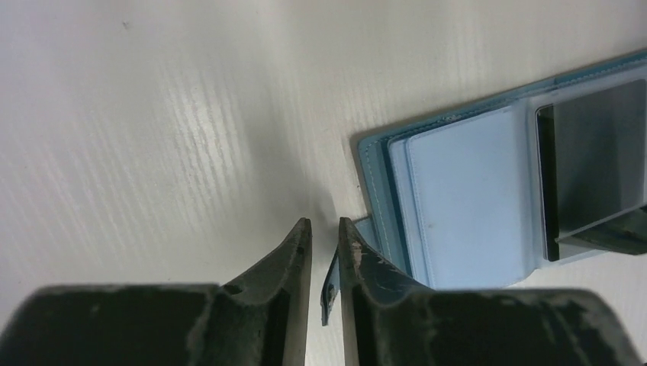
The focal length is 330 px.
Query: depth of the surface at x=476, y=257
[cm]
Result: 17.1 cm
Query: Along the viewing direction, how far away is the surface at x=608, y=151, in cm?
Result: 16.2 cm
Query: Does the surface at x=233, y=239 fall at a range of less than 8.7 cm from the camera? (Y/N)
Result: N
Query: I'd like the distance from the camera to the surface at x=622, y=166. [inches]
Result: 6.5 in
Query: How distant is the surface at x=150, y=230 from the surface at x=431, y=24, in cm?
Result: 15.4 cm
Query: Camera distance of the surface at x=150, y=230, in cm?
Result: 14.8 cm
